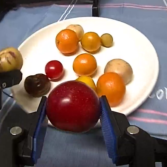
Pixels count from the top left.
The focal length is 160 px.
1. What width must the gripper clear to close on the dark red plum at (73, 105)? (in centimeters)
3.6
2. Depth check: which is nearer the camera, the dark red plum at (73, 105) or the cherry tomato at (54, 69)?
dark red plum
3. Estimate the distance between the camera and the dark wrinkled fruit at (37, 84). (in centimeters)
23.4
